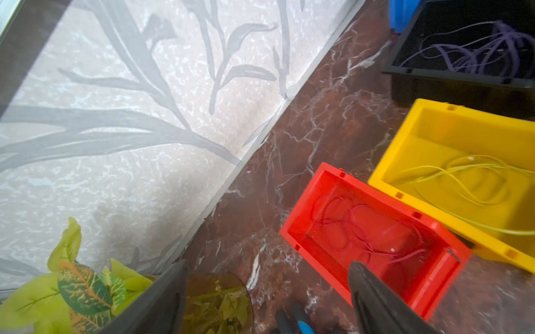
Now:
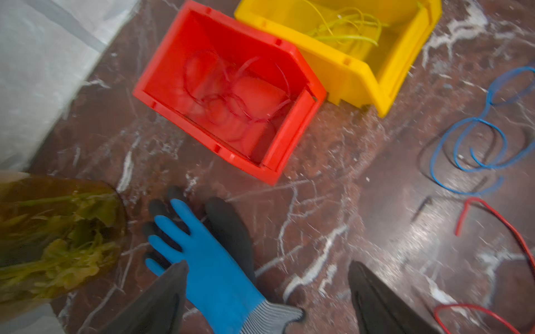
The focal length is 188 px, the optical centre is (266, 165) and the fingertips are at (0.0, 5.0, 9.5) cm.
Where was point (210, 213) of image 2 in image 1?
out of view
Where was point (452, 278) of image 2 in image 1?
out of view
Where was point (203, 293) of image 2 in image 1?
out of view
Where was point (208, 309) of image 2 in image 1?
out of view
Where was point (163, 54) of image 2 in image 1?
[303, 204]
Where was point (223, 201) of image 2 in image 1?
[345, 332]
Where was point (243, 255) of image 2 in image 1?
out of view
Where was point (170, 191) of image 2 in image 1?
[295, 308]
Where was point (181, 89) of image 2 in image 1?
[309, 221]
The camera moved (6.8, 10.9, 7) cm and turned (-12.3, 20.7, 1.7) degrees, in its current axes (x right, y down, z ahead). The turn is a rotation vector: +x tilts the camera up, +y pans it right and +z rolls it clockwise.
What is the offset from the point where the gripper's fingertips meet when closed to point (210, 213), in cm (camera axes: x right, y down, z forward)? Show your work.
Same point in image 1: out of view, so can't triangulate
Estimated depth ≈ 23.9 cm
Right of the camera ≈ -7.1 cm
Down from the camera ≈ 5.7 cm
Offset = (right, down, depth) − fingertips = (-7.1, 5.7, 23.9) − (0.0, 5.0, 9.5) = (-7.1, 0.7, 14.4) cm
Would closing now pinch that exact spot? no
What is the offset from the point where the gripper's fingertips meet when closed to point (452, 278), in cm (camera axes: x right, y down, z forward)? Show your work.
Same point in image 1: out of view, so can't triangulate
Estimated depth ≈ 19.4 cm
Right of the camera ≈ 19.3 cm
Down from the camera ≈ 11.0 cm
Offset = (right, down, depth) − fingertips = (19.3, 11.0, 19.4) − (0.0, 5.0, 9.5) = (19.3, 6.0, 9.9) cm
Would closing now pinch that exact spot? no
